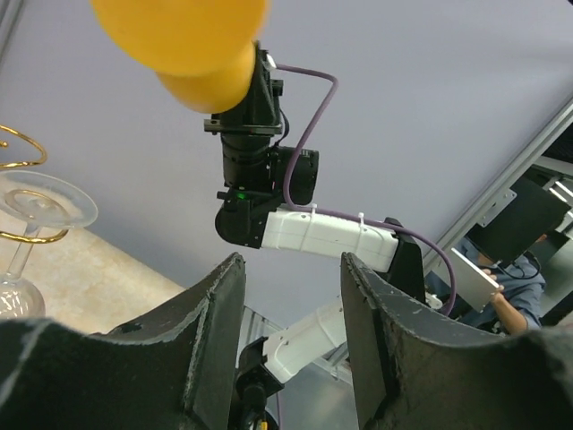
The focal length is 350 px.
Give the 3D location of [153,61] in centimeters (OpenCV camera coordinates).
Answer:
(-6.2, -6.9, 15.6)

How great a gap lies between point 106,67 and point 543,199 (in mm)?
1052

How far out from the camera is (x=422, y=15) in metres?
0.662

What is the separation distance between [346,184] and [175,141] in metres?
0.387

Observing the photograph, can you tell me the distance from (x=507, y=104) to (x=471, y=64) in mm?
116

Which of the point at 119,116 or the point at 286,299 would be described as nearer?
the point at 119,116

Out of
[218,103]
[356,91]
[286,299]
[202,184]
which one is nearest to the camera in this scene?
[218,103]

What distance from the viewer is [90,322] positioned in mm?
590

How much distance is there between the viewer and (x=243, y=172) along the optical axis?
43.0 cm

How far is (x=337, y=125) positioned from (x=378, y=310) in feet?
2.256

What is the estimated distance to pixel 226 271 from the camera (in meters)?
0.118

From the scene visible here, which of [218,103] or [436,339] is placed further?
[218,103]

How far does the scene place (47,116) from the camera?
753mm

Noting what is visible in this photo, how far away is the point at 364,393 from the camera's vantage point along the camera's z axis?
9.8 centimetres

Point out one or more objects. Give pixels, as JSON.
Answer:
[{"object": "clear glass", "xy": [36, 208]}, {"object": "orange glass", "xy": [183, 40]}]

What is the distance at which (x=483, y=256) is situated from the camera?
90.1 centimetres

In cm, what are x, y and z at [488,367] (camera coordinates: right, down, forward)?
(2.4, 1.9, 4.2)

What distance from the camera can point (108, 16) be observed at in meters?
0.147
